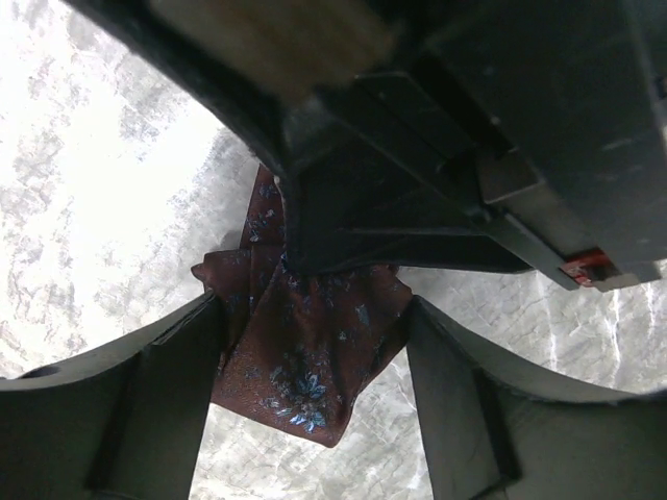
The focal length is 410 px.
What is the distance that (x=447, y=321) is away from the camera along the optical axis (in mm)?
114

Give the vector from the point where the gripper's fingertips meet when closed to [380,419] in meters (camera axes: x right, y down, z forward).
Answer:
(0.029, 0.061, 0.043)

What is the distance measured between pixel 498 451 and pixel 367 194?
5.4 cm

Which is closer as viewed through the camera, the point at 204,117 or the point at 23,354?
the point at 204,117

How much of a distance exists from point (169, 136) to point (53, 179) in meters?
0.04

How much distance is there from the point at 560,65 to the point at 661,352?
21.6 centimetres

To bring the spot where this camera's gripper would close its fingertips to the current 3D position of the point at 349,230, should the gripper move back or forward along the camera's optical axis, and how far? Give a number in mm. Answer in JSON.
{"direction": "back", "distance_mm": 48}

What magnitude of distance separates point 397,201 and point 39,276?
5.77 inches

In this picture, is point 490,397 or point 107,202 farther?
point 107,202

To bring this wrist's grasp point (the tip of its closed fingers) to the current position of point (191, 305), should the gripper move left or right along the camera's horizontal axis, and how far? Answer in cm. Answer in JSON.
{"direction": "left", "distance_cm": 3.7}

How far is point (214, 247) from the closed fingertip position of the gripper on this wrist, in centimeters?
4.4

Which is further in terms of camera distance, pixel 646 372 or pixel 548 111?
pixel 646 372

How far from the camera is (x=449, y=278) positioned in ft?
0.54

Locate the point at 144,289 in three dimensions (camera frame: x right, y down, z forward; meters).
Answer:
(-0.074, 0.014, 0.161)

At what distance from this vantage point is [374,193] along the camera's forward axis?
3.40 inches

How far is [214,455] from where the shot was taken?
0.644ft

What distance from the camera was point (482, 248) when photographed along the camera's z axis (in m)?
0.10

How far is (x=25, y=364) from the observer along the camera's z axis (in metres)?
0.17

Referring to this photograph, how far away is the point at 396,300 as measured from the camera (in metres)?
0.14

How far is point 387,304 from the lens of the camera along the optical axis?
0.14 metres

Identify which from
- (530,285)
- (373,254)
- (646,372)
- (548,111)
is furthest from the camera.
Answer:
(646,372)

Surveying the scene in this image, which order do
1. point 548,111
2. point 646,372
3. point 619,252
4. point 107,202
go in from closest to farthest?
1. point 548,111
2. point 619,252
3. point 107,202
4. point 646,372

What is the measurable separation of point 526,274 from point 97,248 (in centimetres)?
17.0

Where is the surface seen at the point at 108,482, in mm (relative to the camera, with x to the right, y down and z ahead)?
(-41, 43, 75)

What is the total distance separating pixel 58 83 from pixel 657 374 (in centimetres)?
27.5

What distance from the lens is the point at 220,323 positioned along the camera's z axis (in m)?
0.14

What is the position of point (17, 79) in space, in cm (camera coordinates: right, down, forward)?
(-10.2, -5.6, 13.1)
